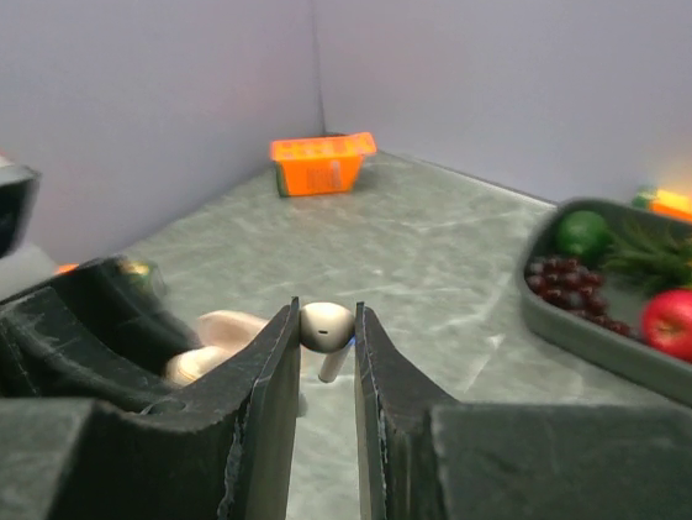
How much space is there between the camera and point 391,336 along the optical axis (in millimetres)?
556

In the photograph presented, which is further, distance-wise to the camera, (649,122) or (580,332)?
(649,122)

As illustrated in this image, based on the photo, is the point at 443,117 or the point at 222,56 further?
the point at 443,117

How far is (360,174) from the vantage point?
2.765ft

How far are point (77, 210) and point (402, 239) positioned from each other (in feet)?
1.491

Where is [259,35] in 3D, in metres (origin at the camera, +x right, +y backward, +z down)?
(-0.142, -0.793, -0.370)

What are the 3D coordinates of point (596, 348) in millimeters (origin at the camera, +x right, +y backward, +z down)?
(255, -492, 90)

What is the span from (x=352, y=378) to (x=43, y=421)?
6.1cm

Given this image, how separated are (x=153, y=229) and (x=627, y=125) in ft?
2.349

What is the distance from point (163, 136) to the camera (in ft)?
2.378

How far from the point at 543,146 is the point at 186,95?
1.818 feet

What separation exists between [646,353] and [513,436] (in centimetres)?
50.5

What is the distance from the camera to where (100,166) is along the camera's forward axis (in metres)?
0.665

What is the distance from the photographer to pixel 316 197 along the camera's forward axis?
79.4 cm

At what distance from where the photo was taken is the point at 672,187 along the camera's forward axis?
2.192 feet

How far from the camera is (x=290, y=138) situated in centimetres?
94.7

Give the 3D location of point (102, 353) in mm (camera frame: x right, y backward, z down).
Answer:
(-99, -196, 38)

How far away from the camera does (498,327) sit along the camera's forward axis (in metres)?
0.559

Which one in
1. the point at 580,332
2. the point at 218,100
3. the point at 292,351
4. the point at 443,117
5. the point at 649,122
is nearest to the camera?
the point at 292,351

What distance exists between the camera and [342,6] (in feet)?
2.757

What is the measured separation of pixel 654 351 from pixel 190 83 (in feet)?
2.262

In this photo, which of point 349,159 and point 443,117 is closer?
point 349,159

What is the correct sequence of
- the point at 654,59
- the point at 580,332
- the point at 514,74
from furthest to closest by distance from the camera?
the point at 514,74
the point at 654,59
the point at 580,332
